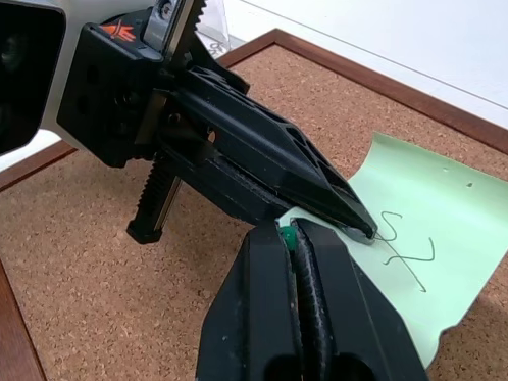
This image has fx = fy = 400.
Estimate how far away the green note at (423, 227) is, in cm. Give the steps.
Real size: about 5.3 cm
Edges: (361, 166), (484, 287)
Apparent size = sqrt((484 - 361)^2 + (287 - 166)^2) = 173 px
Distance = focal length * real size / apparent size = 400 * 5.3 / 173 = 12.3 cm
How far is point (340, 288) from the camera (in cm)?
6.7
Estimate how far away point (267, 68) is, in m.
0.321
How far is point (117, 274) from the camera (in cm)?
20.8
